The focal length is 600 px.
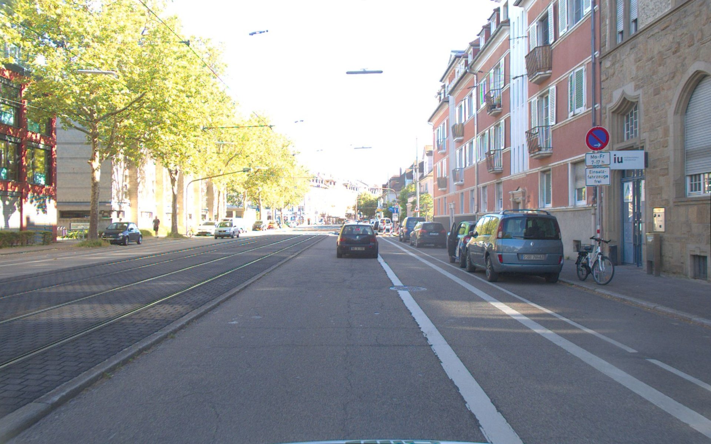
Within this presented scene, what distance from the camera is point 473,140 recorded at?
40.1 metres

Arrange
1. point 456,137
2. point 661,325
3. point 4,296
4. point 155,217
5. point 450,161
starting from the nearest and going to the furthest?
point 661,325
point 4,296
point 456,137
point 450,161
point 155,217

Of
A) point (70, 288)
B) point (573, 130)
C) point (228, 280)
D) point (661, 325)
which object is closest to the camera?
point (661, 325)

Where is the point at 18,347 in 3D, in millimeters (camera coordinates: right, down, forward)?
(-3710, 1331, 6473)

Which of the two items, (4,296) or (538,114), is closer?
(4,296)

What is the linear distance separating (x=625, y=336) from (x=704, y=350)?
110cm

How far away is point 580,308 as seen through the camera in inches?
430

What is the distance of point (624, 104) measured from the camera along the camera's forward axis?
716 inches

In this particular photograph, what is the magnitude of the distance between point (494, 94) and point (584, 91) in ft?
43.7

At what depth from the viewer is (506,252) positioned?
14908 millimetres

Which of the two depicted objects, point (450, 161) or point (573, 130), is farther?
point (450, 161)

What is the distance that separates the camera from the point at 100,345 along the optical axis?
6720 millimetres

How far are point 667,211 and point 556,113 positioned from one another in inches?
356

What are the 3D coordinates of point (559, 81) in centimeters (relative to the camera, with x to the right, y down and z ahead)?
(777, -511, 2346)

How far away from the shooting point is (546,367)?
21.1 feet

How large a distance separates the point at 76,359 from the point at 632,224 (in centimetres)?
1657

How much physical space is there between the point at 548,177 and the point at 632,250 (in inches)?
316

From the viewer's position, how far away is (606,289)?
13.2 m

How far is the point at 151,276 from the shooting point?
15.0m

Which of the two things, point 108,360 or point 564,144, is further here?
point 564,144

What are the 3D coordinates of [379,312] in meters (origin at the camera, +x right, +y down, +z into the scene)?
(0.30, 1.51, 10.04)

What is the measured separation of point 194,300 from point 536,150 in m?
18.2

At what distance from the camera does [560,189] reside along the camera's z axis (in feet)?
76.7
